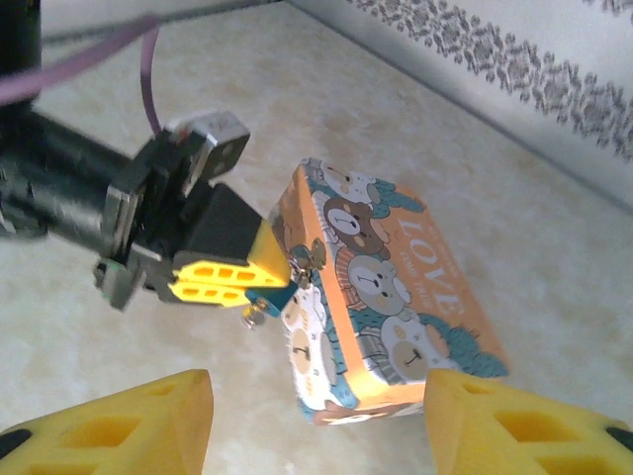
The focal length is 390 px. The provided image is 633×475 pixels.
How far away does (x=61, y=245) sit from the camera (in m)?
0.341

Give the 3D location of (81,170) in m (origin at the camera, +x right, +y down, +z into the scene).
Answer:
(-0.114, -0.035, 0.188)

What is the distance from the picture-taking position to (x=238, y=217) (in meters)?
0.222

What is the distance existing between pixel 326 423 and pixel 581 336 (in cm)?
26.7

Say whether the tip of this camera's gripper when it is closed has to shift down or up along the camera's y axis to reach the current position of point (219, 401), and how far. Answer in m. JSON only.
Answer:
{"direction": "down", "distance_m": 0.080}

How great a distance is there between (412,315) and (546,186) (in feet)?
1.226

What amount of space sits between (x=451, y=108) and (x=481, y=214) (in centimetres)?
22.2

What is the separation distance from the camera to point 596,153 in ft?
1.722

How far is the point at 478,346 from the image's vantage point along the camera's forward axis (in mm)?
254

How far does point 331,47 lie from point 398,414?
59.7 cm

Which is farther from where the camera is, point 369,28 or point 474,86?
point 369,28

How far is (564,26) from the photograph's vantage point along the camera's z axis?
490mm

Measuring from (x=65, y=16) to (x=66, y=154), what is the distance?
0.569 metres

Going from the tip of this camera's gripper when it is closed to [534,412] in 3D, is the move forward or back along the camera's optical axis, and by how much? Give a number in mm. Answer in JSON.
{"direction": "back", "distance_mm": 22}

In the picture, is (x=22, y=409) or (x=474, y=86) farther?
(x=474, y=86)

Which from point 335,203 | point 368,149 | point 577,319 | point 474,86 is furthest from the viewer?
point 474,86

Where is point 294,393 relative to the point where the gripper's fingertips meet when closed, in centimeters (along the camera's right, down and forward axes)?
(-1.7, 7.9, 19.8)

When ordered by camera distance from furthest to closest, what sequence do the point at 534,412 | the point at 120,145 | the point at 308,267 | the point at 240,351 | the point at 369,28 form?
the point at 369,28 → the point at 120,145 → the point at 240,351 → the point at 308,267 → the point at 534,412

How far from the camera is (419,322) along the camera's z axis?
0.239 m

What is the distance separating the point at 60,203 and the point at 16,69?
5.9cm

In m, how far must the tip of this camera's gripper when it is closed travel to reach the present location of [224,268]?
0.130

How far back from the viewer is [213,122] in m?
0.257

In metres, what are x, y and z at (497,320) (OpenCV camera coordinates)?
(0.168, 0.073, 0.361)

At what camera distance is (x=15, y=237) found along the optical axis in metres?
0.192

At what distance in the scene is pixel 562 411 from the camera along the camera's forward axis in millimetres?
69

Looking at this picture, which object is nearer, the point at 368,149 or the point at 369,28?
the point at 368,149

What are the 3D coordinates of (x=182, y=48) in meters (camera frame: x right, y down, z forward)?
(-0.203, -0.292, 0.585)
